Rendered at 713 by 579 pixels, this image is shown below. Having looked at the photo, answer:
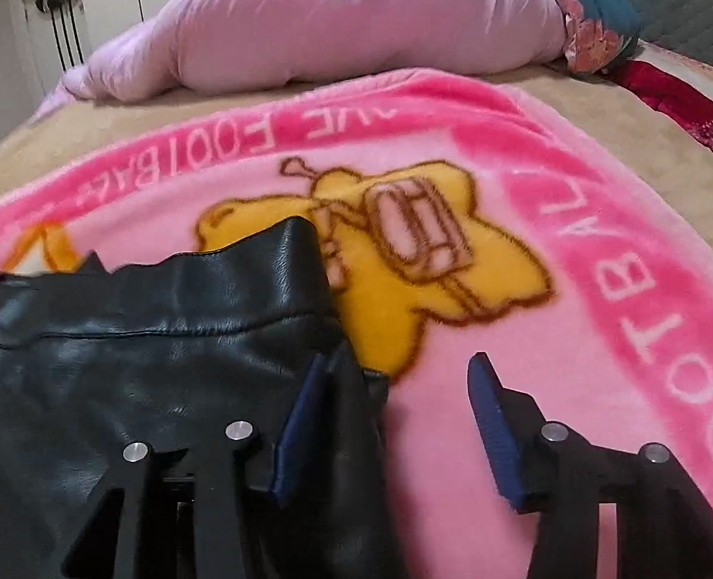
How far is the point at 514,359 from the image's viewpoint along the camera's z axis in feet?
0.492

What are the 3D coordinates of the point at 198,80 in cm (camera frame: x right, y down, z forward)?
(-28.4, -35.1, 50.8)

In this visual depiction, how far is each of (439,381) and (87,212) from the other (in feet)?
1.117

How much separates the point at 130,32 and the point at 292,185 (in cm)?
79.2

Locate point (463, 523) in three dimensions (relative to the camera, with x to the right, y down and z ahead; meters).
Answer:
(0.036, 0.087, 0.109)

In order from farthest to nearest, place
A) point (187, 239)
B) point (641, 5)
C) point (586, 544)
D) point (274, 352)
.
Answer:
point (641, 5), point (187, 239), point (274, 352), point (586, 544)

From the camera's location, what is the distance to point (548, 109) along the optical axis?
0.328 metres

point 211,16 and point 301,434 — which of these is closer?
point 301,434

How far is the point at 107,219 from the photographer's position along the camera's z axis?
25.9 cm

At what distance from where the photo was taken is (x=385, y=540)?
93 millimetres

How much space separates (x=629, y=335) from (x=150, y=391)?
0.233m

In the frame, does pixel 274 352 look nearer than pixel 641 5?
Yes

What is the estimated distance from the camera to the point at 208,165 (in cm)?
29.2

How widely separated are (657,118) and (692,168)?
193 mm

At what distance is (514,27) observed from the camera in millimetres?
432

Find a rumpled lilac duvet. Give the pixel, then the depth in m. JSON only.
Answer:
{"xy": [341, 1], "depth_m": 0.355}

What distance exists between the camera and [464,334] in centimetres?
16.2

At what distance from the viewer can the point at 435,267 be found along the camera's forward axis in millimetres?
191
